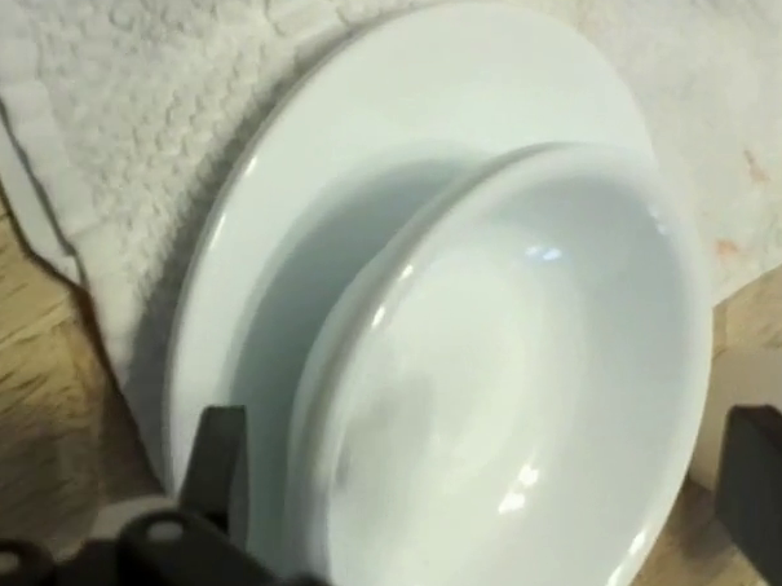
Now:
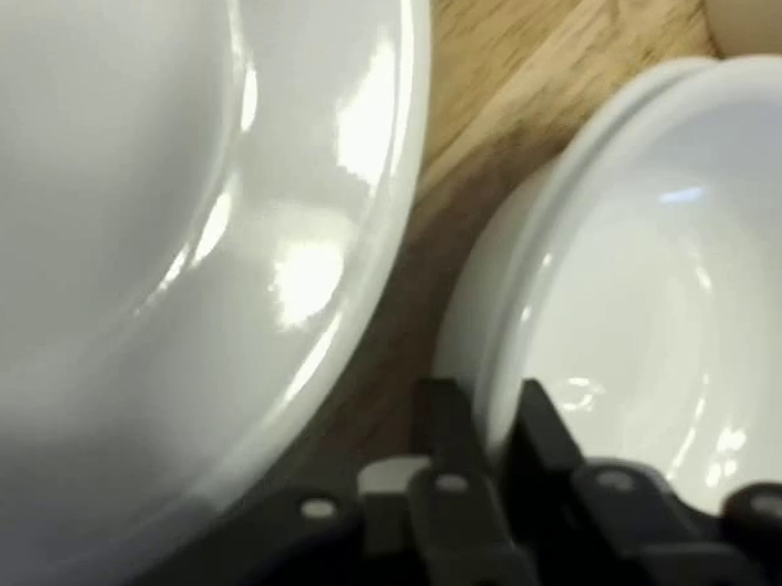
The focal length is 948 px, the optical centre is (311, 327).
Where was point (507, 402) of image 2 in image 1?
moved
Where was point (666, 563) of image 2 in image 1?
on the gripper
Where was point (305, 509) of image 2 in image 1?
on the gripper
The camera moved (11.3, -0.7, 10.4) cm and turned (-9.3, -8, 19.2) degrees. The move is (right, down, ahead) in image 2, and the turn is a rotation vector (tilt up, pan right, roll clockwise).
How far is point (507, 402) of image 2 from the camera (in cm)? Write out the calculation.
In image 1: it moved, so can't triangulate
Estimated depth: about 15.4 cm
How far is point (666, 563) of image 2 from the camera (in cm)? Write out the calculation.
In image 1: it moves with the camera, so can't triangulate
Estimated depth: about 10.2 cm
